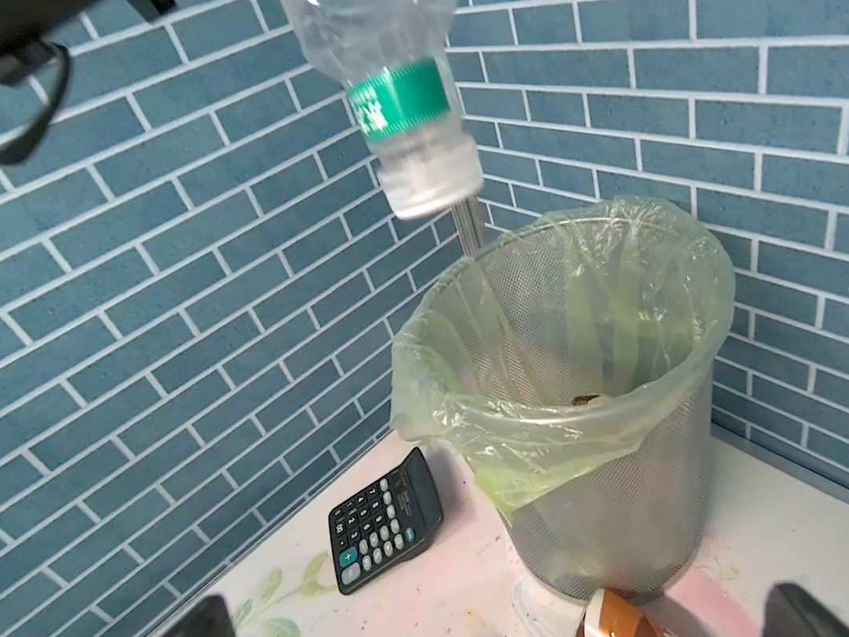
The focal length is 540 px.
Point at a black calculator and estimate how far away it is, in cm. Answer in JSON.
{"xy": [386, 523], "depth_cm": 64.9}
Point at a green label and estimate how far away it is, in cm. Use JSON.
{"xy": [396, 101], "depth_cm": 19.3}
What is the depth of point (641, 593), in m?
0.518
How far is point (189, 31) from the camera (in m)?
0.545
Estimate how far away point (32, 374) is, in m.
0.535
